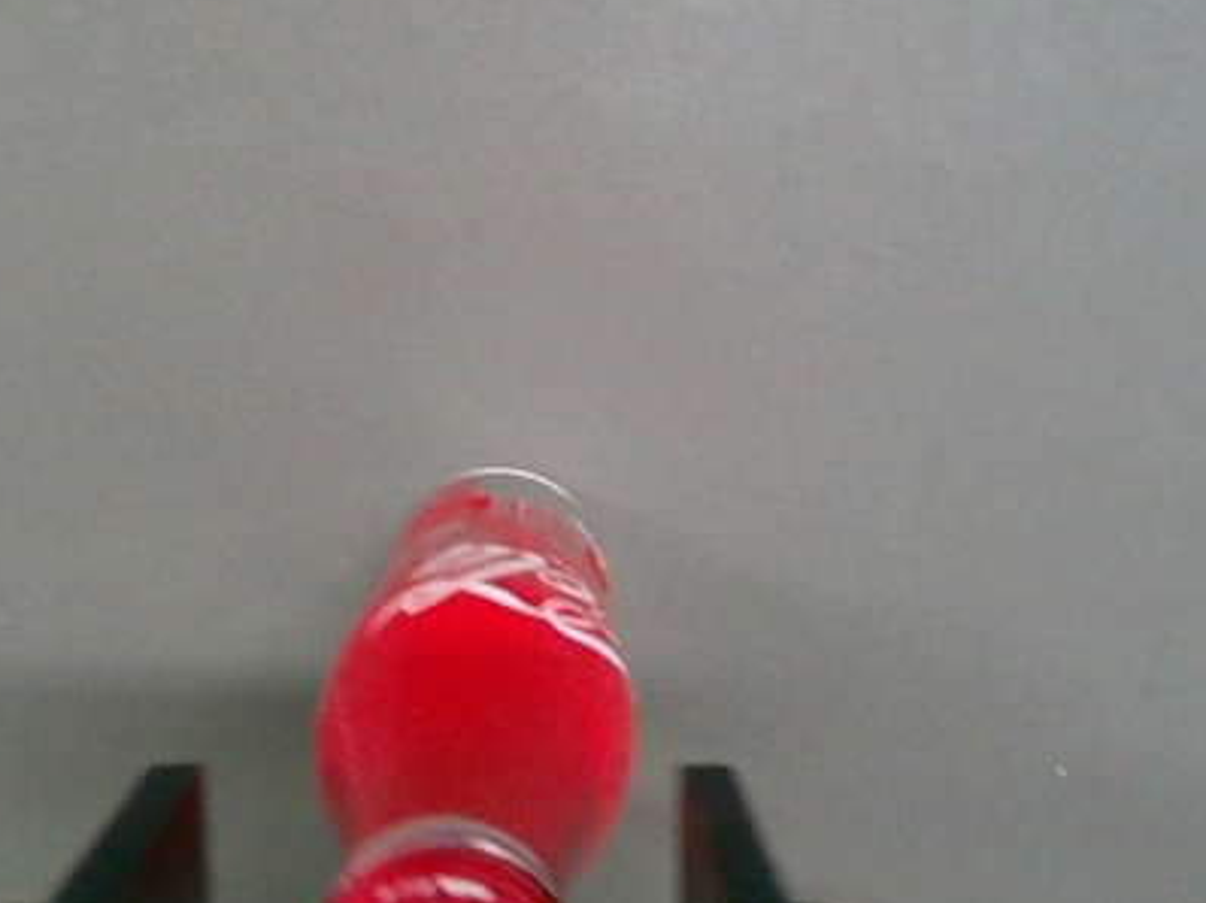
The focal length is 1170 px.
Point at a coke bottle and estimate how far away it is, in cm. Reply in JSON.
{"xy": [474, 722], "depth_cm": 14.7}
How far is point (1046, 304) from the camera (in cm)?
28.8
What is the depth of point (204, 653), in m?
0.300
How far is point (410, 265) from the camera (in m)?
0.289
